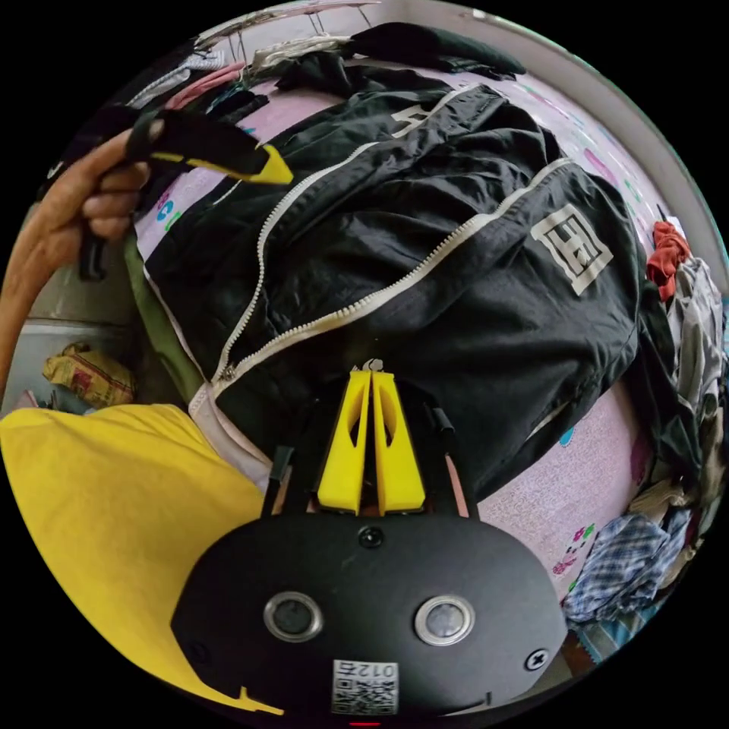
[request] How far apart, point to point, are the point at x=215, y=350 and the point at x=247, y=530 (m)?
[reply] 0.211 m
[request] Say how far the point at x=377, y=291 is from the point at x=212, y=406. [m]
[reply] 0.223 m
[request] Looking at this photo, what's the depth of the point at x=493, y=219 (m)?
[reply] 0.147 m
[request] Say the depth of the point at x=212, y=406. [m]
[reply] 0.212 m
[request] Less than 0.3 m between the lens and the point at x=215, y=350? Return a boolean.
[reply] true
[request] For this image, determine the depth of the point at x=253, y=460. [m]
[reply] 0.207 m
